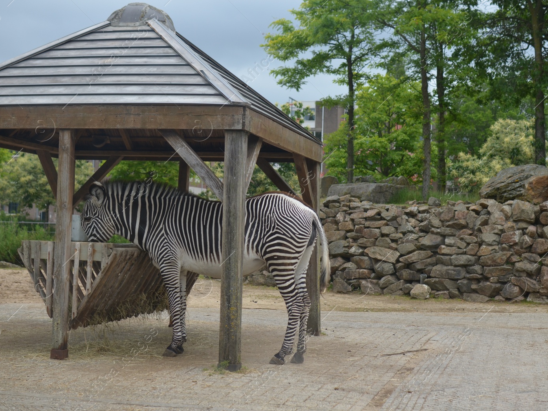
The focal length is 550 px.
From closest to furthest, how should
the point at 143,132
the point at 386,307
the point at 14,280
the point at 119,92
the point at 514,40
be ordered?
1. the point at 119,92
2. the point at 143,132
3. the point at 386,307
4. the point at 14,280
5. the point at 514,40

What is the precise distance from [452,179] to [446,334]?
18.1 metres

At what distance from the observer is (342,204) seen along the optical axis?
15183 millimetres

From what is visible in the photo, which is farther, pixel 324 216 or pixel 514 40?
pixel 514 40

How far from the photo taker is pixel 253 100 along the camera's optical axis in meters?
6.62

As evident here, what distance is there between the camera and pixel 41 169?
31.6 m

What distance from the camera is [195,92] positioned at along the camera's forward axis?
5.92m

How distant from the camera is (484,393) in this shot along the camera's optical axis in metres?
4.96

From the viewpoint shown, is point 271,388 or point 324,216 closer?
point 271,388

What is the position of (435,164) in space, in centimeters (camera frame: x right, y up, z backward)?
(798, 202, -2714)

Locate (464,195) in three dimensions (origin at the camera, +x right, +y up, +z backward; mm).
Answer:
(6005, 329, -17367)

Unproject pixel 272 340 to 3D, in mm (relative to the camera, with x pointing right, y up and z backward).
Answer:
(-27, -1885, -7672)

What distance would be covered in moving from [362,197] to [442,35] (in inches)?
222

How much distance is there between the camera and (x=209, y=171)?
592 centimetres

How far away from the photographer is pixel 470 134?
3655 cm

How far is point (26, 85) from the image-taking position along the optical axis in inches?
254

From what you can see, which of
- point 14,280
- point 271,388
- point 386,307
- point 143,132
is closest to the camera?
point 271,388

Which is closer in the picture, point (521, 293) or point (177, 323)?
point (177, 323)

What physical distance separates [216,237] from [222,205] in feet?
1.70

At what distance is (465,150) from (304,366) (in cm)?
2184

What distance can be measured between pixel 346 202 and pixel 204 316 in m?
6.26

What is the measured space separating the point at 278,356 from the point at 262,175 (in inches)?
856

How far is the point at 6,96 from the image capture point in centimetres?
631
